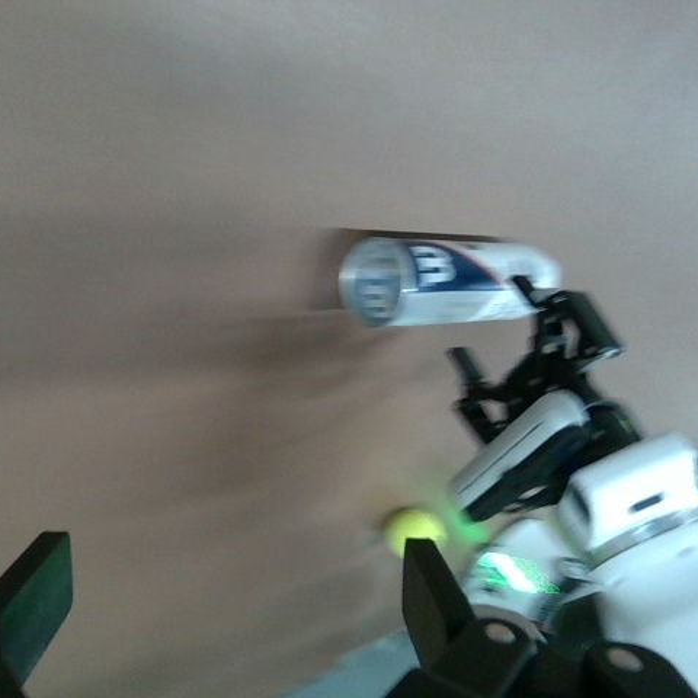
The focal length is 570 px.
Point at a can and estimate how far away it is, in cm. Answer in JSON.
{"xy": [400, 282], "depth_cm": 43.6}
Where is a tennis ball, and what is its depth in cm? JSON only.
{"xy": [409, 522], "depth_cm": 74.9}
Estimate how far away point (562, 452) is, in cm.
37.0
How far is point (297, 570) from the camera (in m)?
0.725
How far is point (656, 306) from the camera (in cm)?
84.6
